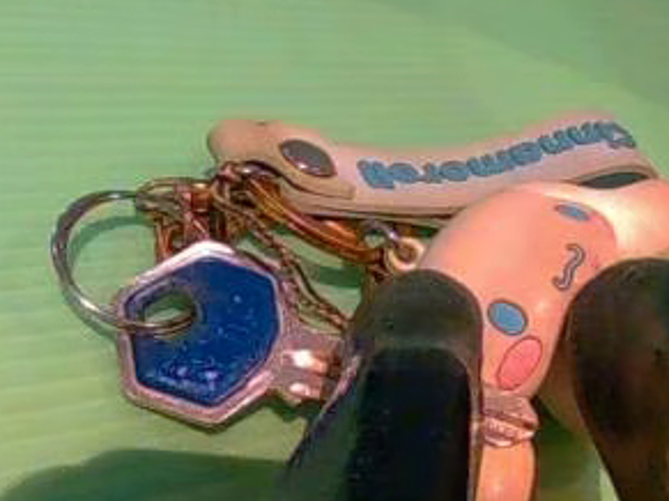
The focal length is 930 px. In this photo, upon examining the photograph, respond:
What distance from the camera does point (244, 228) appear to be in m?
0.133

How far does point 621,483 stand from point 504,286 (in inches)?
1.15

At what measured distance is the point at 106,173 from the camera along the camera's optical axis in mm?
122

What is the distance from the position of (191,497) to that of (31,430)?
19 millimetres

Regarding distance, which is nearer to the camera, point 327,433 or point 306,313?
point 327,433

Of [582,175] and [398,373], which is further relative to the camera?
[582,175]

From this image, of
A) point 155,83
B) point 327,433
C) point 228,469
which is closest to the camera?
point 327,433

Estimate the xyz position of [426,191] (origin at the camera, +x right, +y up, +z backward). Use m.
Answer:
(0.014, 0.009, -0.133)

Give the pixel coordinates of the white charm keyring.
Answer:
(516, 299)

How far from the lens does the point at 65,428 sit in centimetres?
10.2

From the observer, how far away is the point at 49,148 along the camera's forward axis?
123 millimetres

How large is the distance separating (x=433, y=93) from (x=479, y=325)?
0.066m

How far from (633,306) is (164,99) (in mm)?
73

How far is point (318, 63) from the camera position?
5.77 inches

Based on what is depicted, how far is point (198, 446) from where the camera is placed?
10.3 cm

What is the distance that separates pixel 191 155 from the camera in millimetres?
130

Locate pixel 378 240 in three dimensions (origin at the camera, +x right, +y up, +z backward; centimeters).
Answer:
(0.6, 0.1, -12.6)

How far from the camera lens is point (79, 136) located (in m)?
0.125
